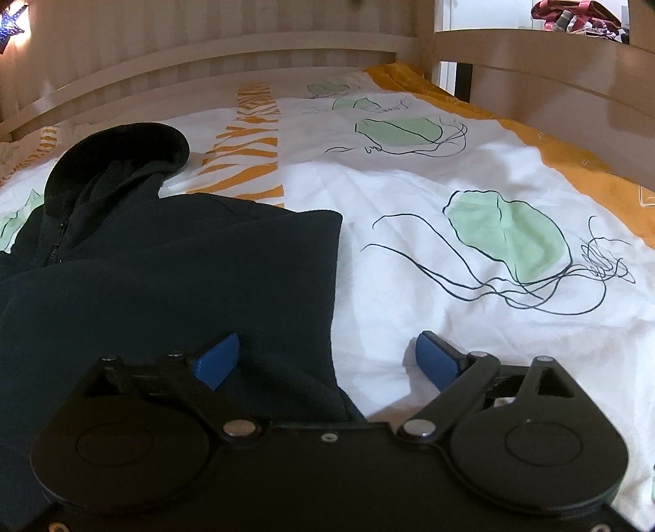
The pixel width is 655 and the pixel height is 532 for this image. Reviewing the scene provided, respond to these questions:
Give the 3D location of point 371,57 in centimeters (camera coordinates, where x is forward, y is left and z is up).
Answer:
(85.8, -14.2, 71.3)

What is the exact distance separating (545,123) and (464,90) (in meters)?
0.31

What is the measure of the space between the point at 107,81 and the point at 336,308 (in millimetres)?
1182

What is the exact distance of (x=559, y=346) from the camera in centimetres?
10.2

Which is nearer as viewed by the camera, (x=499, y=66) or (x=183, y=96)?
(x=499, y=66)

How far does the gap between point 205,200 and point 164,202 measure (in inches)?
1.37

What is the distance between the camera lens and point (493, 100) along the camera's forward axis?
57.4 centimetres

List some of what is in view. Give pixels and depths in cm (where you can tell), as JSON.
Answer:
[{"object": "hoodie", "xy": [163, 278]}, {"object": "side rail", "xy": [532, 73], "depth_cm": 42.2}]

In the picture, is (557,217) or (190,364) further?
(557,217)

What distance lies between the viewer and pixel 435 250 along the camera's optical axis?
0.545ft

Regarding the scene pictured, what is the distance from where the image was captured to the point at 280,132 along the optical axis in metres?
0.39

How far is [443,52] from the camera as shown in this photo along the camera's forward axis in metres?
0.70

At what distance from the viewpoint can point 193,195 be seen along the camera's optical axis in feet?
0.68

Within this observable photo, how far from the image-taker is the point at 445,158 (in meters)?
0.30

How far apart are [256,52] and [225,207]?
3.005 ft

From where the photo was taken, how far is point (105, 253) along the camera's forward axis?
16.7 centimetres

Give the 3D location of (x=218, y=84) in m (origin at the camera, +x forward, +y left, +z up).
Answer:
(0.823, 0.364, 0.598)

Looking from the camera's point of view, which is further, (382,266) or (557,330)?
(382,266)
